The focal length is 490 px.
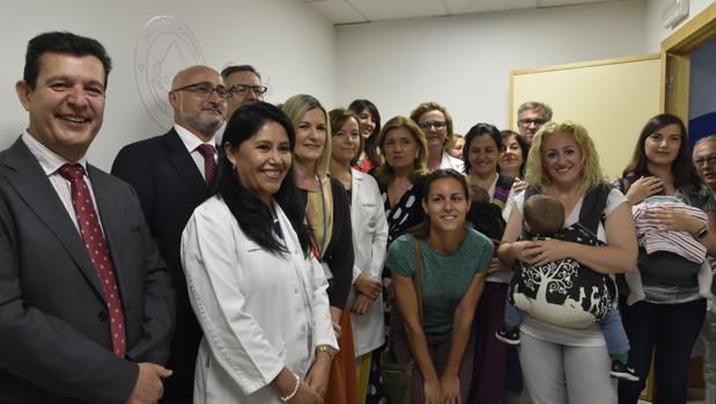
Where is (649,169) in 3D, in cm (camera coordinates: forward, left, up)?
(241, -144, 16)

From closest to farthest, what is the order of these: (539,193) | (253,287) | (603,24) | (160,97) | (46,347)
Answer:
(46,347) < (253,287) < (539,193) < (160,97) < (603,24)

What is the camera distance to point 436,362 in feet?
7.51

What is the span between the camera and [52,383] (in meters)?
1.13

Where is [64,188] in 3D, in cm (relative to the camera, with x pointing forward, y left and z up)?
(132, 79, 4)

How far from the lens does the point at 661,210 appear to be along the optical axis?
215cm

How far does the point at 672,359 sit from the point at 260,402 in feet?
6.39

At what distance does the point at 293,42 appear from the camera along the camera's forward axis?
160 inches

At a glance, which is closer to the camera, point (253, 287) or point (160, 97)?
point (253, 287)

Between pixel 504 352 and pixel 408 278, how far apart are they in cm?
58

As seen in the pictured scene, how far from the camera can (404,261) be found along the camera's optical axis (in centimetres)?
221

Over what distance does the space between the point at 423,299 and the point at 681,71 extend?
2.83 m

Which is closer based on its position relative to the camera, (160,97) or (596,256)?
(596,256)

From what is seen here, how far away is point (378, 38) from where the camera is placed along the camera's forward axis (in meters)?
4.89

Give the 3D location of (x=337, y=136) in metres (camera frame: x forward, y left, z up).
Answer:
(2.50, 0.11, 0.34)

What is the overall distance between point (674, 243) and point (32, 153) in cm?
240

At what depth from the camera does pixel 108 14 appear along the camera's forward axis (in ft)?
7.34

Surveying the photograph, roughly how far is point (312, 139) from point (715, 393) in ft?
8.12

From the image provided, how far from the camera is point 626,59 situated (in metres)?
3.89

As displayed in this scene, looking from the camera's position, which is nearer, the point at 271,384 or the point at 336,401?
the point at 271,384

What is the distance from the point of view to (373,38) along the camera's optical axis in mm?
4910

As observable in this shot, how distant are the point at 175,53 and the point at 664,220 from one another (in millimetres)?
2560

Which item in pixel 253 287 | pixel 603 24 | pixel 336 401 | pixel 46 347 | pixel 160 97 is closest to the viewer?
pixel 46 347
